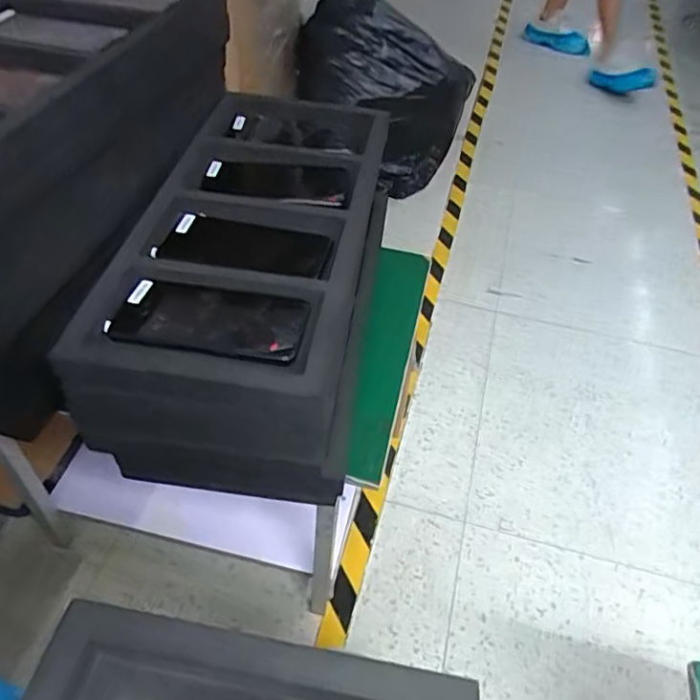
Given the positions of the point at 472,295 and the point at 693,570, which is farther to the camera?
the point at 472,295

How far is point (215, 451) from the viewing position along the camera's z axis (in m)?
0.534

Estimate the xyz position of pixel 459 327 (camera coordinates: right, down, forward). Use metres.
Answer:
(0.279, -0.057, 1.529)

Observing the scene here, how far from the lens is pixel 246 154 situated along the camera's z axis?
0.742m

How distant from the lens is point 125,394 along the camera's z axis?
492 millimetres

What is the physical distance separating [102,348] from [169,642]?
0.872 feet

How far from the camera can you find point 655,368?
1.432 metres

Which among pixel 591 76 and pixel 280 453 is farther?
pixel 591 76

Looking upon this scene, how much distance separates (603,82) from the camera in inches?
97.80

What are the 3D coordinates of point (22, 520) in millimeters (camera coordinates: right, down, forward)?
(-591, 308, 1085)

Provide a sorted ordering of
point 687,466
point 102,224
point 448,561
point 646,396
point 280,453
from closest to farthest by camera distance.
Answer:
point 280,453 → point 102,224 → point 448,561 → point 687,466 → point 646,396

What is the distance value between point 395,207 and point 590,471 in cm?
99.0

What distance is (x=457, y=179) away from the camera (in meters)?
1.918

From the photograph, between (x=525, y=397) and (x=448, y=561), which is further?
(x=525, y=397)

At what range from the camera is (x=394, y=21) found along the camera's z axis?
1.944 m

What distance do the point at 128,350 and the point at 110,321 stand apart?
40 mm

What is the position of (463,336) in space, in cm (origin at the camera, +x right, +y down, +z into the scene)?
(28.3, -3.5, 150.1)

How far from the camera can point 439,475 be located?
120.6 cm

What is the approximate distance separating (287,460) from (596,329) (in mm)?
1181

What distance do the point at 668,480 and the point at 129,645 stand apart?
3.929 feet

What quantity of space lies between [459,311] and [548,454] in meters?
0.475

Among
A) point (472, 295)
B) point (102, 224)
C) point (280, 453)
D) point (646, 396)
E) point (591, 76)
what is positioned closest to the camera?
point (280, 453)

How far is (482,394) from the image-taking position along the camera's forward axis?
133.6 cm
